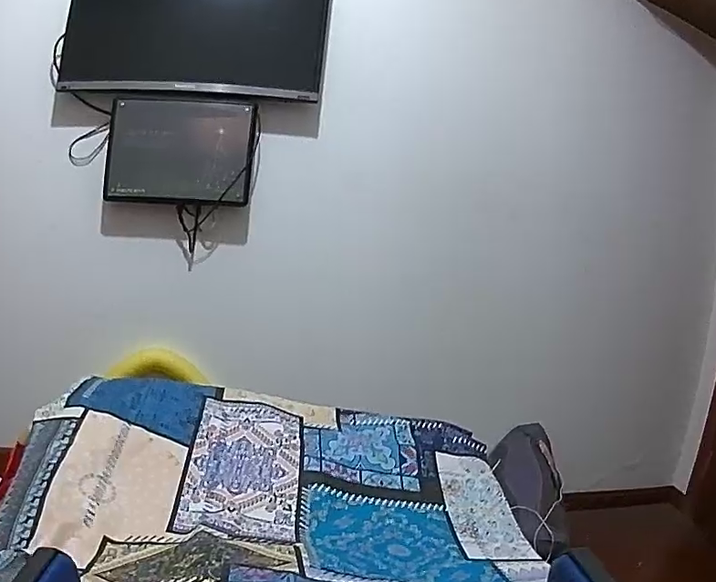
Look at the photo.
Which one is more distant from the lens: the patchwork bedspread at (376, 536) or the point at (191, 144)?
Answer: the point at (191, 144)
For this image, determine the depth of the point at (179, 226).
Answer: about 1.52 meters
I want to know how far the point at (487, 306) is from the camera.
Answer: about 1.77 meters
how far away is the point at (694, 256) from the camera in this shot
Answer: about 1.98 meters
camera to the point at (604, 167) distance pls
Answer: about 1.83 meters
